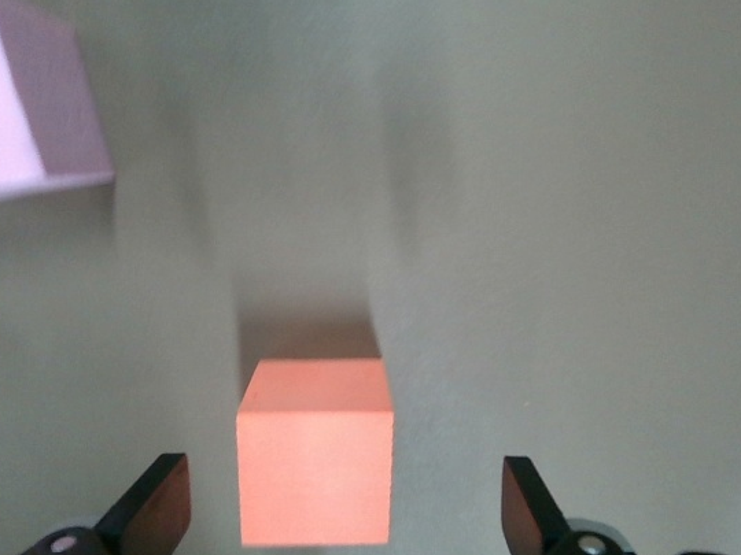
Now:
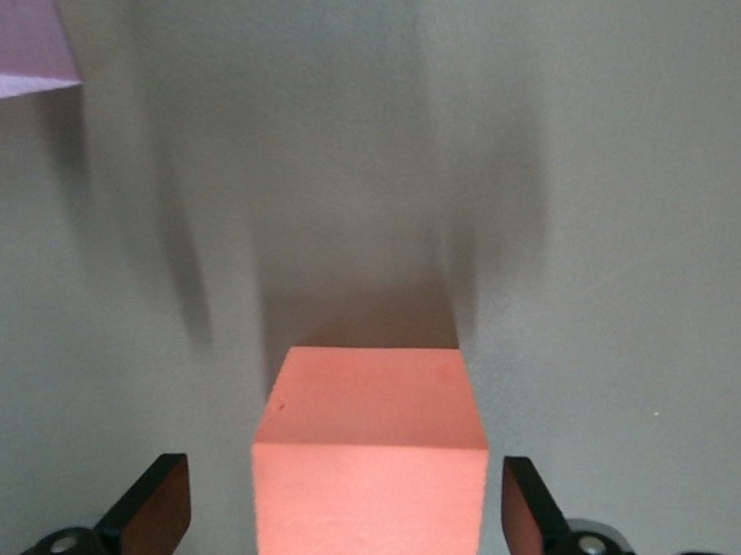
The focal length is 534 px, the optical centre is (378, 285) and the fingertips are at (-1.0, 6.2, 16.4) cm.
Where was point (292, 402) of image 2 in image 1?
[262, 392]
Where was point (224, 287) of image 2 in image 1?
[211, 319]
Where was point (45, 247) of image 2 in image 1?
[79, 295]
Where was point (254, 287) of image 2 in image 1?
[233, 319]
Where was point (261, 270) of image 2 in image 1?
[238, 306]
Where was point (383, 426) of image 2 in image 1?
[325, 403]
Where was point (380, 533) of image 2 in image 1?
[324, 477]
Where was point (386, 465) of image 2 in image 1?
[326, 427]
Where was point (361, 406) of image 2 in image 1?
[310, 393]
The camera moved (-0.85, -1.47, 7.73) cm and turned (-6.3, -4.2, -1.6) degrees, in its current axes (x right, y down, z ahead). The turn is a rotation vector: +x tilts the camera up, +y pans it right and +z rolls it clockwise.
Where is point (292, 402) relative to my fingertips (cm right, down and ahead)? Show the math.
Match in image 1: (262, 392)
Lens distortion: small
Without the rotation = (262, 392) rotated by (6.3, 4.2, 1.6) degrees = (302, 328)
Disparity in y = 328 − 402 = -74 px
Pixels from centre = 328 − 285 = 43 px
Depth = (focal length × move down − pixels from centre × move ahead) / disparity = (534 × (-1.47) − 43 × 7.73) / (-74) = (-784.98 − 332.39) / (-74) = -1117.37 / (-74) = 15.1 cm
Right of the camera = (x − centre x) × depth / focal length = (292 − 378) × 15.1 / 534 = -2.4 cm
Down from the camera = (y − centre y) × depth / focal length = (402 − 285) × 15.1 / 534 = 3.3 cm
Offset = (right, down, depth) − fingertips = (-2.4, 3.3, 15.1) − (-1.0, 6.2, 16.4) = (-1.4, -2.9, -1.3) cm
Is that point where the fingertips would close? no
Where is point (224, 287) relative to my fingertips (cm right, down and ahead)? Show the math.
Match in image 1: (211, 319)
Lens distortion: small
Without the rotation = (211, 319) rotated by (6.3, 4.2, 1.6) degrees = (253, 256)
Disparity in y = 256 − 287 = -31 px
Pixels from centre = 256 − 285 = -29 px
Depth = (focal length × move down − pixels from centre × move ahead) / disparity = (534 × (-1.47) − (-29) × 7.73) / (-31) = (-784.98 − (-224.17)) / (-31) = -560.81 / (-31) = 18.1 cm
Right of the camera = (x − centre x) × depth / focal length = (224 − 378) × 18.1 / 534 = -5.2 cm
Down from the camera = (y − centre y) × depth / focal length = (287 − 285) × 18.1 / 534 = 0.1 cm
Offset = (right, down, depth) − fingertips = (-5.2, 0.1, 18.1) − (-1.0, 6.2, 16.4) = (-4.2, -6.1, 1.7) cm
Is that point where the fingertips would close? no
